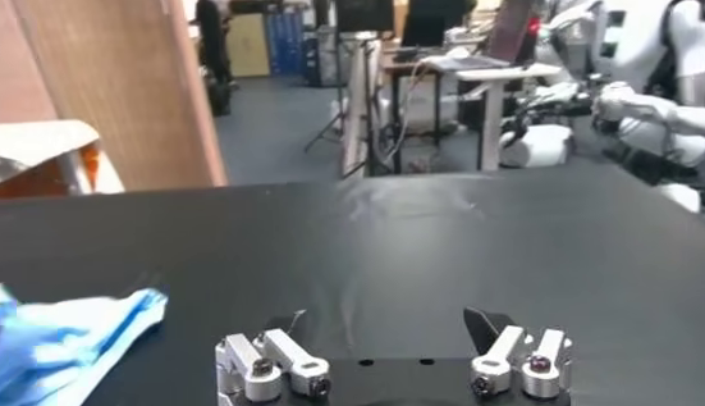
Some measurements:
[INFO] the surface at (280,203) depth (from camera): 570 mm
[INFO] the surface at (589,276) range from camera: 376 mm
[INFO] the surface at (513,68) distance from viewpoint: 1498 mm
[INFO] nearer item, the surface at (74,62) vs the surface at (71,278): the surface at (71,278)
[INFO] distance from camera to the surface at (44,92): 1687 mm
[INFO] the surface at (517,287) observed depth: 370 mm
